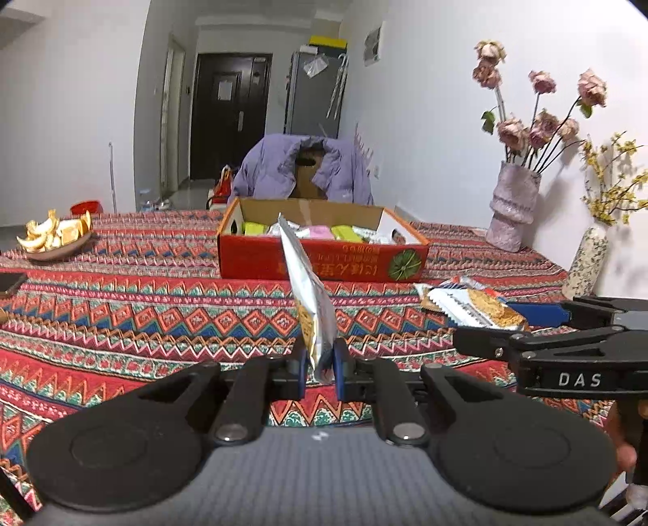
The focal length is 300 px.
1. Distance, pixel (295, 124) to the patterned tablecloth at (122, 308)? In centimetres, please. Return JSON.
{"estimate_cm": 293.0}
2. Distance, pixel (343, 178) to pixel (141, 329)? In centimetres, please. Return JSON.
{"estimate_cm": 114.5}
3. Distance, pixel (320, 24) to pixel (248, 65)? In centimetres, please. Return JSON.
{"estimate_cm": 147.2}
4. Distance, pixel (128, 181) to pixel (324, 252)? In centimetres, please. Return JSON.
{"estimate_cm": 272.3}
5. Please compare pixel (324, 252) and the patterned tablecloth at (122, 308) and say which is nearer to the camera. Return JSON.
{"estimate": "patterned tablecloth at (122, 308)"}
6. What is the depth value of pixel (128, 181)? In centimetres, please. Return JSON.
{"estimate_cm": 231.4}
